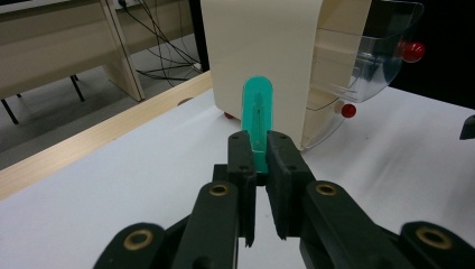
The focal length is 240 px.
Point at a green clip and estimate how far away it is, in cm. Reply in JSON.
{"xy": [255, 121], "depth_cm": 14.5}
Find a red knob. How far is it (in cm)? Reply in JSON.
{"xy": [415, 48], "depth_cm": 22.0}
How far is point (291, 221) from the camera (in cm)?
8.2
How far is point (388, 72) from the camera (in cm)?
22.6
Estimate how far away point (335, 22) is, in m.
0.315
